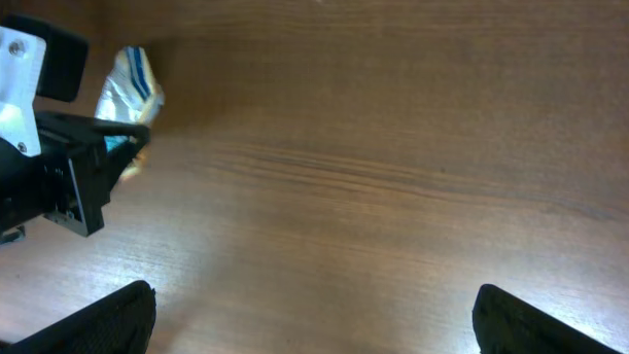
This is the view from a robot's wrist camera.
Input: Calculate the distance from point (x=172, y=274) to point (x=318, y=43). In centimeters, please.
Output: 35.2 cm.
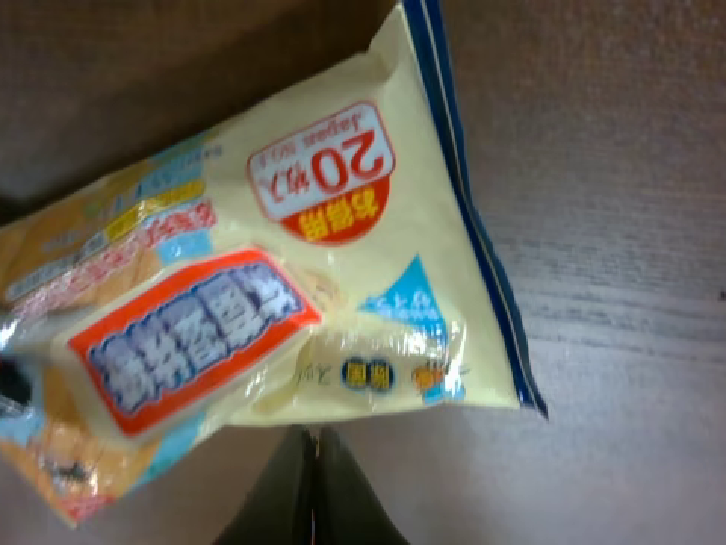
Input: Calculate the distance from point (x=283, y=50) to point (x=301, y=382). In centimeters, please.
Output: 11.3 cm.
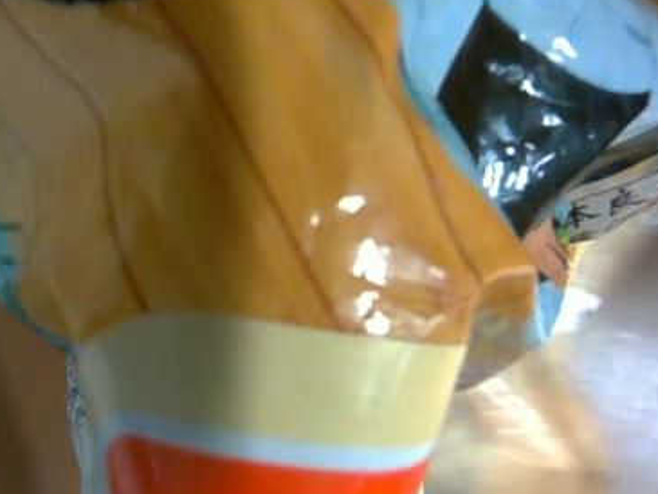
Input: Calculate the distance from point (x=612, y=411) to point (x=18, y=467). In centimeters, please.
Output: 29.0 cm.
